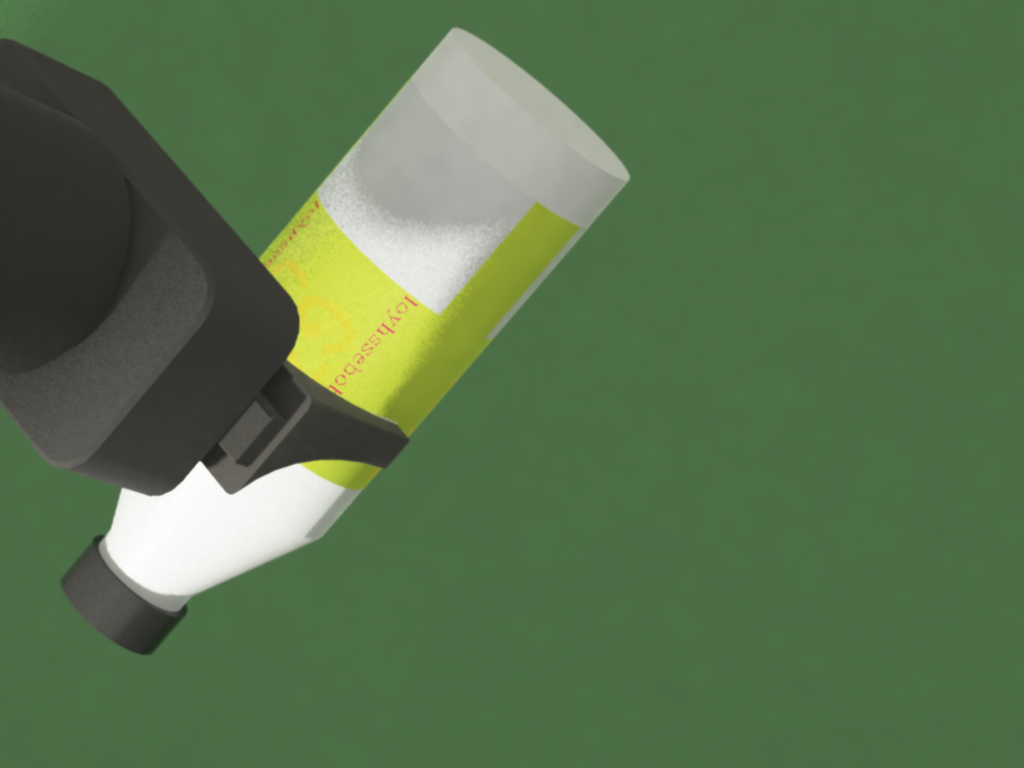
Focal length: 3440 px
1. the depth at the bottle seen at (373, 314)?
Roughly 0.8 meters.
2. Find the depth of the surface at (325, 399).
Approximately 0.8 meters.
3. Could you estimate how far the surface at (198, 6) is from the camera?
The surface at (198, 6) sits about 2.1 meters away.
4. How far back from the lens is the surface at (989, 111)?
It's roughly 2.0 meters from the lens.
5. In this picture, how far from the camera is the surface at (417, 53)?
Maybe 2.0 meters.
